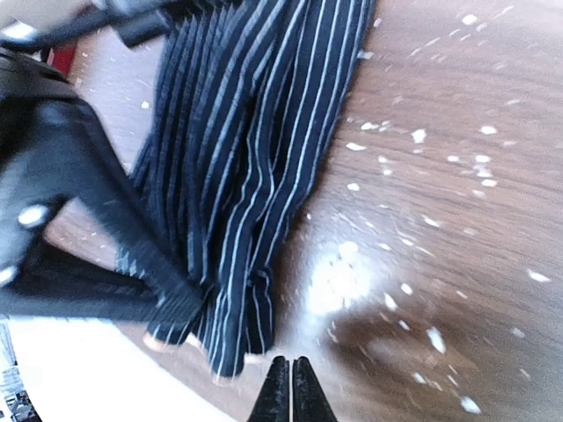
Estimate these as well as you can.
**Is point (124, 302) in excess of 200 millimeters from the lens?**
no

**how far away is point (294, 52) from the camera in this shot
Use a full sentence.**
The distance between the lens and point (294, 52) is 102 millimeters.

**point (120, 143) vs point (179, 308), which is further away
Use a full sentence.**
Looking at point (120, 143) and point (179, 308), the one further back is point (120, 143).

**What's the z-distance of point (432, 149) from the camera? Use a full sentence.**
From the lens, point (432, 149) is about 90 millimeters away.

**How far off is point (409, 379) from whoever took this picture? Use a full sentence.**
The distance between the lens and point (409, 379) is 93 millimeters.

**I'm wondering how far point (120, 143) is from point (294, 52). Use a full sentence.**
The actual distance between point (294, 52) and point (120, 143) is close to 133 millimeters.

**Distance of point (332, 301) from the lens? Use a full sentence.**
From the viewpoint of this photo, point (332, 301) is 107 millimeters away.

